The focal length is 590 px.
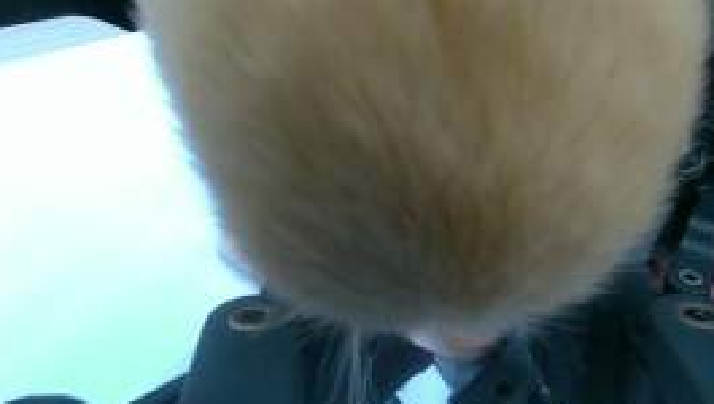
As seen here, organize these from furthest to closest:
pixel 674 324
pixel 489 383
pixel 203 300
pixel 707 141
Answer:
pixel 203 300 → pixel 707 141 → pixel 489 383 → pixel 674 324

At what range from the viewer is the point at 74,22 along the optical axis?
593 millimetres

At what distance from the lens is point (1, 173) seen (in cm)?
33.9

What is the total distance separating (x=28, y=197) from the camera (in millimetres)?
327

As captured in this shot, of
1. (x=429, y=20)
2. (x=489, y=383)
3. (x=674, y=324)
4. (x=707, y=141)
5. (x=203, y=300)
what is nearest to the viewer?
(x=429, y=20)

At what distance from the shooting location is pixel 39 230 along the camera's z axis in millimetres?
308

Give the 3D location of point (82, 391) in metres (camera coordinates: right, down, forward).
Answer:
(-0.108, 0.075, 0.237)

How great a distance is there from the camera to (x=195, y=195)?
0.363 m

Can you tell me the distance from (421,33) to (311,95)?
0.011 m

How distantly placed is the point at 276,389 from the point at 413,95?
3.5 cm

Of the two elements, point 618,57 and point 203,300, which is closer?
point 618,57

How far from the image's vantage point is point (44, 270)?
0.937 feet

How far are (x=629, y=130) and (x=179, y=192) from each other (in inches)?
13.21

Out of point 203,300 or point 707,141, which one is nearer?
point 707,141

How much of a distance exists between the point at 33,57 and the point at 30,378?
320mm

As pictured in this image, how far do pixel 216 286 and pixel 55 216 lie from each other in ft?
0.319

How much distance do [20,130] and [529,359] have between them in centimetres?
37.8

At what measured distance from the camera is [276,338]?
7.3 centimetres

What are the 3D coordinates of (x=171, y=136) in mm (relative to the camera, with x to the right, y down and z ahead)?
(-129, -46, 415)

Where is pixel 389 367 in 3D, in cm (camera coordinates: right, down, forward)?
(0.6, 2.9, 10.4)

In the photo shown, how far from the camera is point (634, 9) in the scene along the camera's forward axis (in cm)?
4.9

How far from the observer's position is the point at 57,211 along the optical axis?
0.323 m

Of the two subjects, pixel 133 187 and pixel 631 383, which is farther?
pixel 133 187
